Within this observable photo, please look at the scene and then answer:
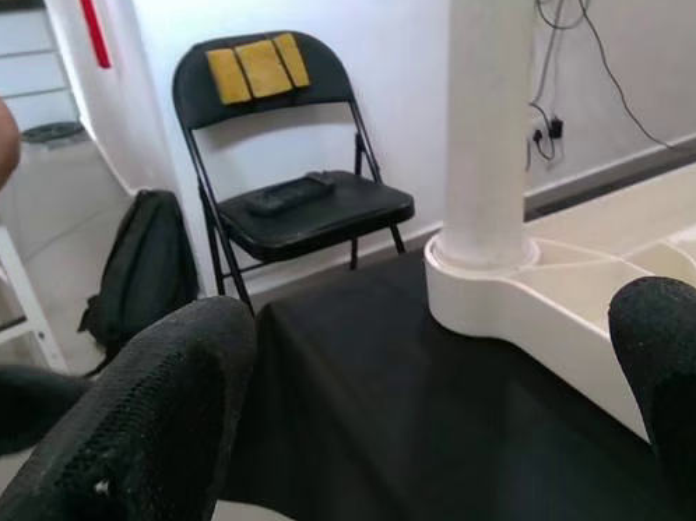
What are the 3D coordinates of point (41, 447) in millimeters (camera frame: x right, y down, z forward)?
(-34, 21, 65)

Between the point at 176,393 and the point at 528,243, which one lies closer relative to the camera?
the point at 176,393

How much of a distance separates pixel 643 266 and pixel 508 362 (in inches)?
4.24

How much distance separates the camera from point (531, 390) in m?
0.289

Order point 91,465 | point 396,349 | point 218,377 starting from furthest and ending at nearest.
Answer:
point 396,349, point 218,377, point 91,465

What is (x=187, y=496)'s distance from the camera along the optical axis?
0.075 m

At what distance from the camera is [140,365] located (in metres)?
0.075

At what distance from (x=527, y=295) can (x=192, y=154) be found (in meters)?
1.183

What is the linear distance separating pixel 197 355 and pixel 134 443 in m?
0.018

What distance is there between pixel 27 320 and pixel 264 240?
0.614m

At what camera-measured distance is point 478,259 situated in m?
0.333

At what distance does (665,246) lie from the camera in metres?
0.331

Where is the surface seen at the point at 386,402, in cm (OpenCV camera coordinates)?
(2.1, 7.5, 29.8)

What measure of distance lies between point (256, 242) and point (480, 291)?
0.917 meters

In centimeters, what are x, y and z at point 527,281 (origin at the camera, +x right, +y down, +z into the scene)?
(10.2, 1.2, 31.4)

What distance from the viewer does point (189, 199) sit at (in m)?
1.421

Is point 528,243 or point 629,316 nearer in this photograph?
point 629,316

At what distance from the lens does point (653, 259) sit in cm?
33.1

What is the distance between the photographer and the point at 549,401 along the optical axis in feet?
0.923

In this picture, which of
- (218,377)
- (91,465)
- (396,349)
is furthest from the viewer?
(396,349)

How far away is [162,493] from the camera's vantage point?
2.73 inches

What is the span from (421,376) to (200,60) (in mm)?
1192
